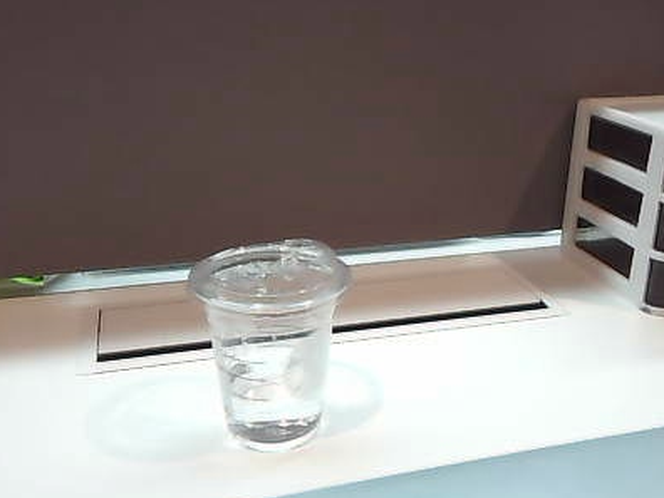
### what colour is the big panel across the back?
Dark greyish brown

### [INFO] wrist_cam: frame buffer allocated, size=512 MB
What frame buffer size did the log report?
512 MB

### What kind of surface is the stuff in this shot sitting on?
It's a smooth, light-coloured desk or counter top with a rectangular slotted panel set into it.

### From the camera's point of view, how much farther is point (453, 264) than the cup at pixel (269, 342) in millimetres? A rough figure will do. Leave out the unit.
326

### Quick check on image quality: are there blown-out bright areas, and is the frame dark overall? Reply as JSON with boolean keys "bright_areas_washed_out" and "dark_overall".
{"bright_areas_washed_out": true, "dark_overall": false}

